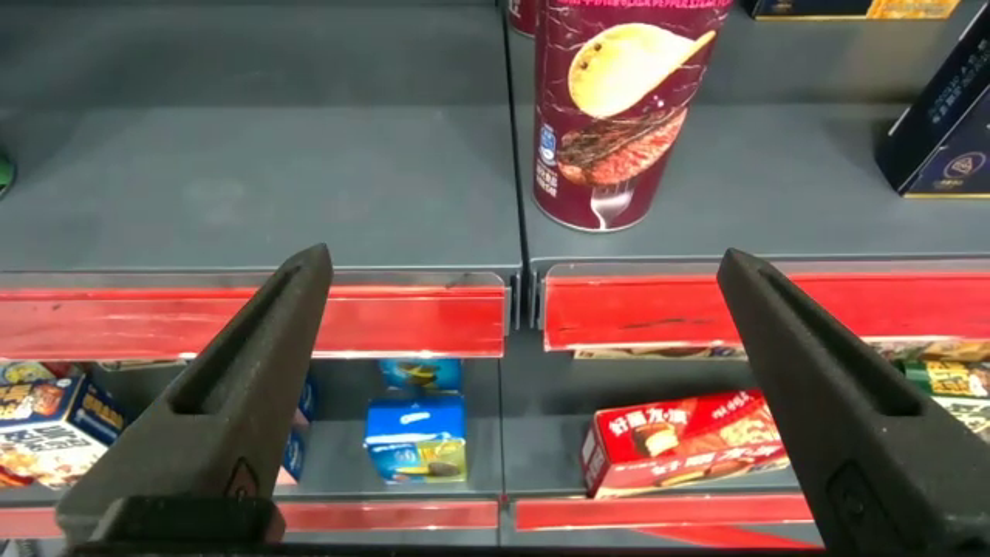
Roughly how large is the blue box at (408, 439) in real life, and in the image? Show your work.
Physical size ≈ 8.9 cm
Edge pixels: (365, 439), (464, 439)
Apparent size = 464 − 365 = 99 px
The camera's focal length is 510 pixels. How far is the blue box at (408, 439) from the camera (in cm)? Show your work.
Depth = focal length × physical size ÷ apparent size = 510 × 8.9 ÷ 99 = 45.8 cm
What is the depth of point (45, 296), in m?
0.235
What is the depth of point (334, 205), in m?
0.270
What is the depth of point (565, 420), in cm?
58.3
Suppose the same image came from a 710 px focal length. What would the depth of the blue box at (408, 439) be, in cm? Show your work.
Depth = focal length × physical size ÷ apparent size = 710 × 8.9 ÷ 99 = 63.8 cm
